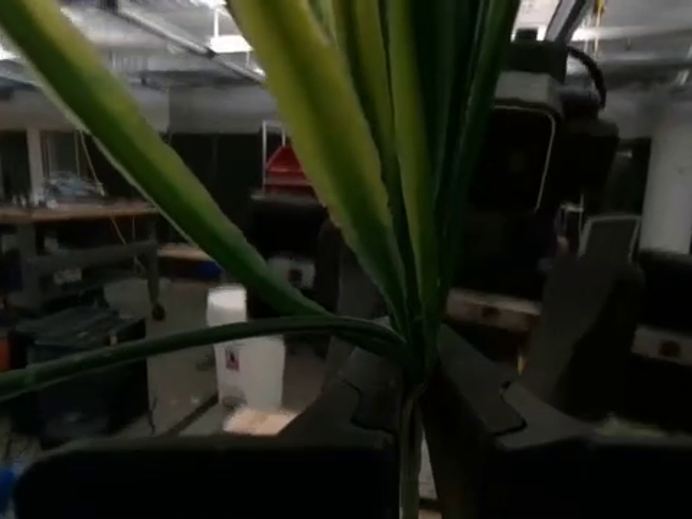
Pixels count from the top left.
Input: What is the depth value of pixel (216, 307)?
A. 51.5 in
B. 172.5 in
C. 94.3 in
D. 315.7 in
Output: C.
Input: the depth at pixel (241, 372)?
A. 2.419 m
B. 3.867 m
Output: A.
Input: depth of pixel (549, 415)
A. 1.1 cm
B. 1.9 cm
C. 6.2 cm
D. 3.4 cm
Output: C.
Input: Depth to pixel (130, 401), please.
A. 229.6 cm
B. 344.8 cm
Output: A.
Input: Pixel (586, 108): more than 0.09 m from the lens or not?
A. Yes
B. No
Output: A.
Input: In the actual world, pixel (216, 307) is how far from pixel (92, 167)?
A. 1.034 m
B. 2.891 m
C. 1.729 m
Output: B.
